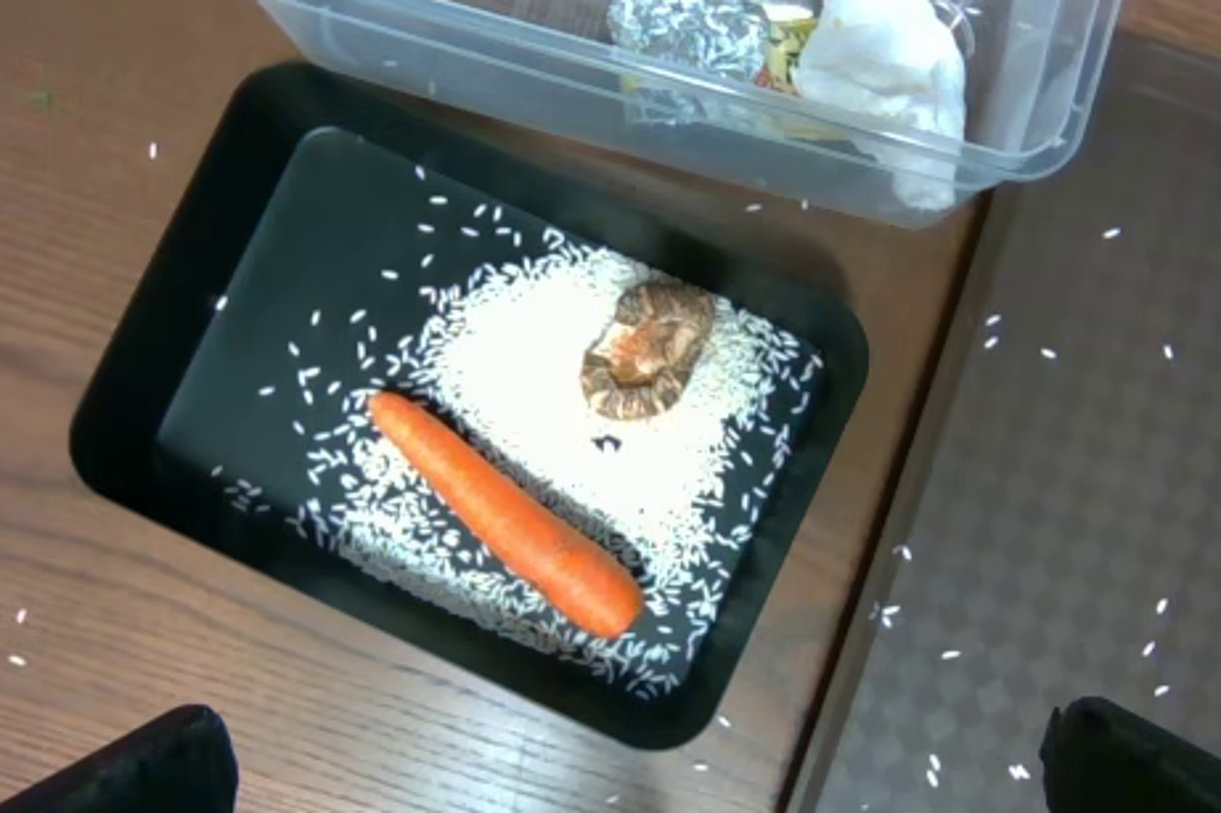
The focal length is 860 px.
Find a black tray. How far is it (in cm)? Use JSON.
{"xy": [297, 101], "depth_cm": 36.3}
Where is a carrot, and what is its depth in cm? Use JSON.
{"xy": [544, 549], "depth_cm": 33.8}
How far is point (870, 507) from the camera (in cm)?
36.2
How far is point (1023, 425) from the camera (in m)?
0.36
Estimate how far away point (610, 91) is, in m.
0.30
